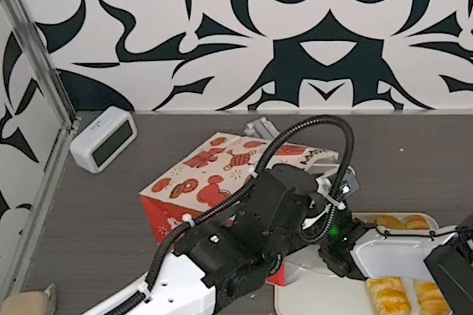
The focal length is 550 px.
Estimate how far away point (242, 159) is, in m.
0.908
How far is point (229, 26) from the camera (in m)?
1.110
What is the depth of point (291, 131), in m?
0.561
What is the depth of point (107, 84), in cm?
121.6
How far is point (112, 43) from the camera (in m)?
1.131
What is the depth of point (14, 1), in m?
1.024
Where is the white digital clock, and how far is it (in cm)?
(104, 137), 108.9 cm
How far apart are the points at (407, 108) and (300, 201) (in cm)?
75.8
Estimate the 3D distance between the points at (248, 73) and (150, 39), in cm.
21.4
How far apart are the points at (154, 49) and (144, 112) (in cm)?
18.8
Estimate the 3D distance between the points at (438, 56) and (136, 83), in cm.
66.4
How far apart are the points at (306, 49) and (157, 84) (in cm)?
34.3
